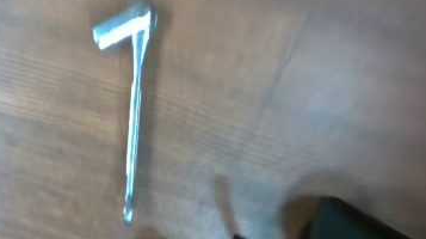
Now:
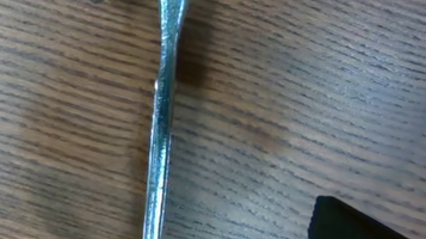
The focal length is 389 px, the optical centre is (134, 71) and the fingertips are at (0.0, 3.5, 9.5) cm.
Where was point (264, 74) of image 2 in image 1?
[185, 81]
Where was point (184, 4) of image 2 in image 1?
[144, 52]
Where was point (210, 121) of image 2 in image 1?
[161, 103]
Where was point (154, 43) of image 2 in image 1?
[131, 69]
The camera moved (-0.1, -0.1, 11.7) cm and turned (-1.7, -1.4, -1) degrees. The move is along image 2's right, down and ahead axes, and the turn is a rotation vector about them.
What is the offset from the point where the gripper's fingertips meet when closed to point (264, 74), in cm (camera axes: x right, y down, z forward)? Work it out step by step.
In image 1: (185, 81)
Lens distortion: small
Corrected for the turn = (185, 81) rotated by (1.7, 1.4, 1) degrees = (195, 70)
Shift in x = 195 − 264 = -69 px
Pixels from centre = 195 − 134 = 61 px
Depth = (focal length × move right − pixels from centre × move ahead) ÷ shift = (389 × (-0.1) − 61 × 11.7) ÷ (-69) = (-38.9 − 713.7) ÷ (-69) = -752.6 ÷ (-69) = 10.9 cm
Right of the camera = (x − centre x) × depth ÷ focal length = (264 − 134) × 10.9 ÷ 389 = 3.6 cm
Down from the camera = (y − centre y) × depth ÷ focal length = (74 − 71) × 10.9 ÷ 389 = 0.1 cm
Offset = (right, down, depth) − fingertips = (3.6, 0.1, 10.9) − (0.0, 3.5, 9.5) = (3.6, -3.4, 1.4) cm
Between the fingers? no
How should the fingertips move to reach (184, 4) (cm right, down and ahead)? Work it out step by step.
In image 1: (144, 52)
Lens distortion: small
Corrected for the turn = (144, 52) rotated by (1.7, 1.4, 1) degrees = (154, 41)
Shift in y = 41 − 4 = 37 px
Pixels from centre = 41 − 71 = -30 px
Depth = (focal length × move down − pixels from centre × move ahead) ÷ shift = (389 × (-0.1) − (-30) × 11.7) ÷ 37 = (-38.9 − (-351)) ÷ 37 = 312.1 ÷ 37 = 8.4 cm
Right of the camera = (x − centre x) × depth ÷ focal length = (184 − 134) × 8.4 ÷ 389 = 1.1 cm
Down from the camera = (y − centre y) × depth ÷ focal length = (4 − 71) × 8.4 ÷ 389 = -1.4 cm
Offset = (right, down, depth) − fingertips = (1.1, -1.4, 8.4) − (0.0, 3.5, 9.5) = (1.1, -4.9, -1.1) cm
Between the fingers? no
